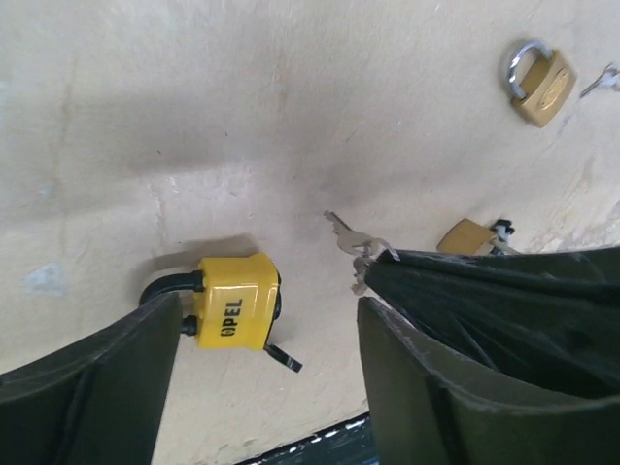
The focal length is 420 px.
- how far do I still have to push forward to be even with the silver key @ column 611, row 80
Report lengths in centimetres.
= 19.6
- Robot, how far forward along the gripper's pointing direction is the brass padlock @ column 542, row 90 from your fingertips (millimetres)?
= 150
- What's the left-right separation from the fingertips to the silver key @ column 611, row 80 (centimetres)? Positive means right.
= +23.8
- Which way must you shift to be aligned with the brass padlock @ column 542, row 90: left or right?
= right
